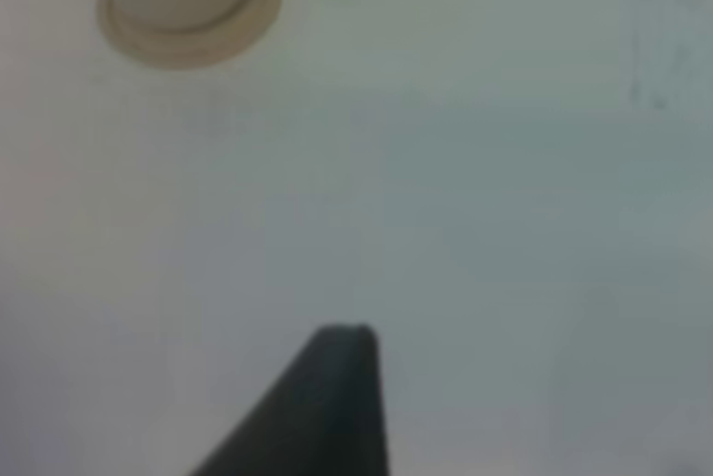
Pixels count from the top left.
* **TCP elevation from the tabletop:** 25.5 centimeters.
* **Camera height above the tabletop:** 36.8 centimeters.
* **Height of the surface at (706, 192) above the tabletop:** 0.0 centimeters.
